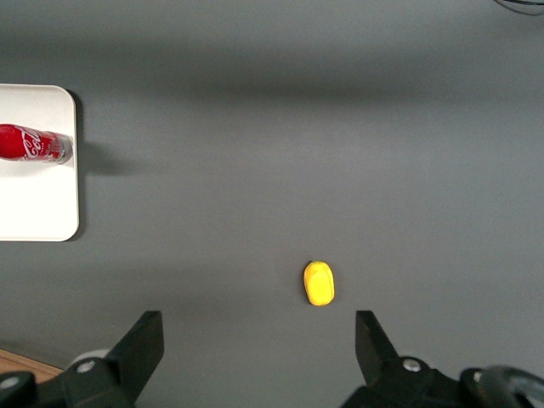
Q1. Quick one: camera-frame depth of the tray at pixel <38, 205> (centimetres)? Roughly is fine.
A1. Approximately 57 centimetres.

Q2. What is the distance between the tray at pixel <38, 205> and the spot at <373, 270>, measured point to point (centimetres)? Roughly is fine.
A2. Approximately 61 centimetres.

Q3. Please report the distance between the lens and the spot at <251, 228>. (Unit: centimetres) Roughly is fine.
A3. Approximately 59 centimetres.

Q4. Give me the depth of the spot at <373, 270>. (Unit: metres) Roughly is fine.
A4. Approximately 0.60 metres.

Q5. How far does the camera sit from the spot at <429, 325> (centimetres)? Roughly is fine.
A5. Approximately 62 centimetres.

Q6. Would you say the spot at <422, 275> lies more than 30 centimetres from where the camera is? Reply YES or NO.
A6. YES.

